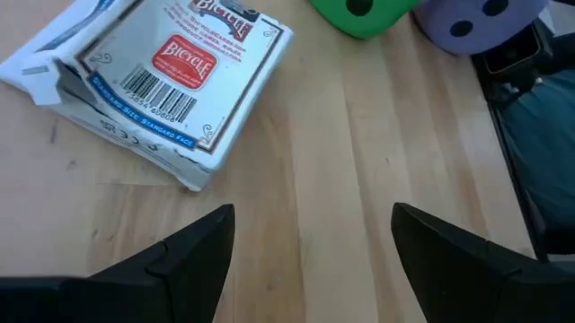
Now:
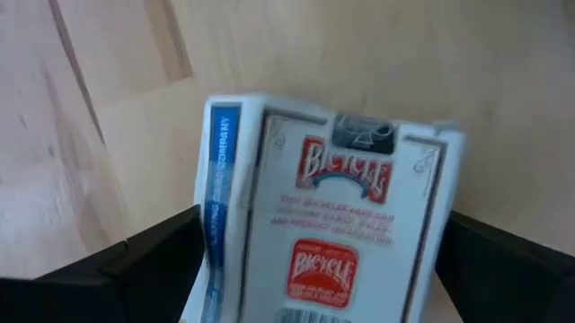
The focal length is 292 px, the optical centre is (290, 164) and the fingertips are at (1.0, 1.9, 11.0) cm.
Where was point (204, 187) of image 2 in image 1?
out of view
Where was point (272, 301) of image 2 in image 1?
[137, 59]
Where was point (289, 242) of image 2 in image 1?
[169, 31]
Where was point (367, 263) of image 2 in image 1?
[220, 69]
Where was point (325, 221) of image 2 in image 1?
[200, 35]
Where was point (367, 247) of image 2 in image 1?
[223, 58]
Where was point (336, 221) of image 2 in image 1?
[207, 38]
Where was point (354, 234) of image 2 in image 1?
[217, 49]
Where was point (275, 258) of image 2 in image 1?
[154, 33]
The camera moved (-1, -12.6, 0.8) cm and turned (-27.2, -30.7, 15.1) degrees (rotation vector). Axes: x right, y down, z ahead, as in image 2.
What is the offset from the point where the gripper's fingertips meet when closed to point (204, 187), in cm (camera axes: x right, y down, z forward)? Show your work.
Same point in image 1: out of view, so can't triangulate
Depth by eye ≈ 9.3 cm
Right of the camera = (x - centre x) * depth / focal length = (204 - 290) * 9.3 / 292 = -2.7 cm
Down from the camera = (y - centre y) * depth / focal length = (187 - 164) * 9.3 / 292 = 0.7 cm
From the fingertips = (right, down, depth) - fingertips = (-2.7, 0.7, 9.3) - (1.0, 1.9, 11.0) = (-3.7, -1.2, -1.7) cm
Between the fingers? maybe
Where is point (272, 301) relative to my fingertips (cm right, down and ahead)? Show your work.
Same point in image 1: (137, 59)
Lens distortion: small
With the camera's turn undone = (137, 59) rotated by (27.2, 30.7, -15.1) degrees = (246, -75)
Disparity in y = -75 - 301 = -376 px
Pixels from centre = -75 - 164 = -239 px
Depth = (focal length * move down - pixels from centre * move ahead) / disparity = (292 * (-12.6) - (-239) * 0.8) / (-376) = (-3679.2 - (-191.2)) / (-376) = -3488 / (-376) = 9.3 cm
Right of the camera = (x - centre x) * depth / focal length = (272 - 290) * 9.3 / 292 = -0.6 cm
Down from the camera = (y - centre y) * depth / focal length = (301 - 164) * 9.3 / 292 = 4.4 cm
From the fingertips = (right, down, depth) - fingertips = (-0.6, 4.4, 9.3) - (1.0, 1.9, 11.0) = (-1.6, 2.5, -1.7) cm
Between the fingers? maybe
